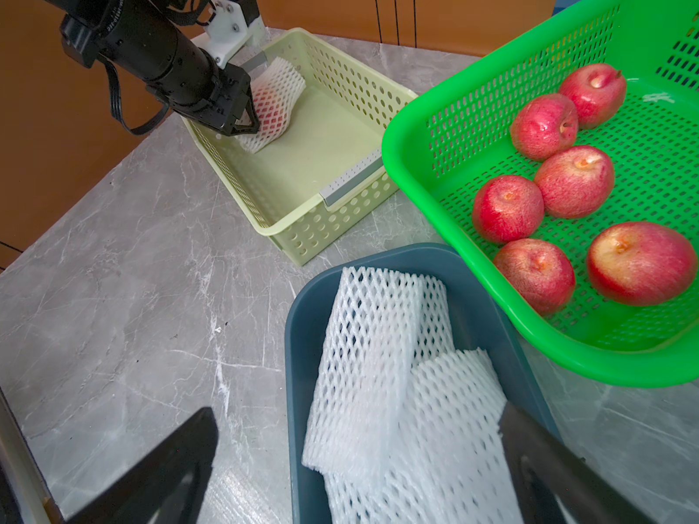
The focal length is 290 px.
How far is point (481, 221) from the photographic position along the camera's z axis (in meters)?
0.272

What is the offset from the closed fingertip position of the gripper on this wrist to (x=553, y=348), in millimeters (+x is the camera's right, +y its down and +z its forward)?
(111, -4, 66)

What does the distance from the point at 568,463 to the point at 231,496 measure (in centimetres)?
28.2

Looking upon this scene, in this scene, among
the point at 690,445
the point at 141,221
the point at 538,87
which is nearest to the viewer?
the point at 690,445

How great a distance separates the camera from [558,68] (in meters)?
0.314

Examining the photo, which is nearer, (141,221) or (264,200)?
(264,200)

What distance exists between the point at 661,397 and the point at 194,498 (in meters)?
0.309

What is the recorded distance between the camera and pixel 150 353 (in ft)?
1.123

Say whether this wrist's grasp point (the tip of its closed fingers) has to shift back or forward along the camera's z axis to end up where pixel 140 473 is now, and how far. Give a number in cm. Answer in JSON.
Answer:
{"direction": "back", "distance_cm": 2.6}

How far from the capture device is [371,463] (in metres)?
0.172

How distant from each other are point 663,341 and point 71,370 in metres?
0.550

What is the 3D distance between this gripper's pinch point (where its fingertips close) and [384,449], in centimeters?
9.6

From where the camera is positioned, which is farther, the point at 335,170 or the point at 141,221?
the point at 141,221

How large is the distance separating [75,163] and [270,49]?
41.3 centimetres

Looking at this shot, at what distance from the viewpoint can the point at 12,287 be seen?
0.454m

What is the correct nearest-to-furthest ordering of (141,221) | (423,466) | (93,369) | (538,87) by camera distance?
(423,466), (538,87), (93,369), (141,221)

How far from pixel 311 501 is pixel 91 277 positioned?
0.423m

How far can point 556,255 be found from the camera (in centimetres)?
22.4

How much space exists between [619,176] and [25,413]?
2.269ft

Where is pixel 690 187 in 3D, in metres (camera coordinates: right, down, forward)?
(0.329, -0.067, 0.270)

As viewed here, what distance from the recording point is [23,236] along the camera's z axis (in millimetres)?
534

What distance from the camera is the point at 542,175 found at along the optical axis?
0.272m

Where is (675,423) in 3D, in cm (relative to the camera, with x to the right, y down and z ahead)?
(23.6, 10.9, 20.6)

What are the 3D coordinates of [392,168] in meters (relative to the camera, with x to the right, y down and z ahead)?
(0.037, -0.075, 0.250)

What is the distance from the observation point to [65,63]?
0.491 m

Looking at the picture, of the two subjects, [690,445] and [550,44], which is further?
[550,44]

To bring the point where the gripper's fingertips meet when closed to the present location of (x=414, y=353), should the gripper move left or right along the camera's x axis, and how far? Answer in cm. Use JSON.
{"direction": "right", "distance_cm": 4.3}
